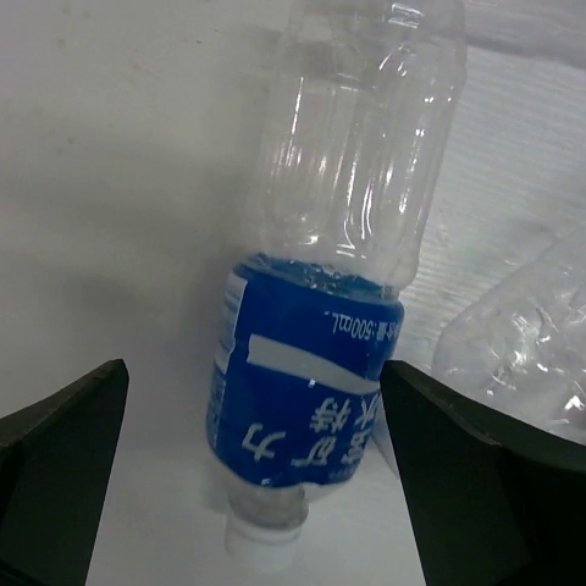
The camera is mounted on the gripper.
Prompt: What direction should the gripper shift laterally to get farther from the blue label?
Response: left

Prompt: As seen in the frame, should the blue label be carried up or down to reach the bottle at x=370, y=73?
Response: up

Prompt: Does the hand show up to the left of the bottle in the frame? True or false?
Response: true

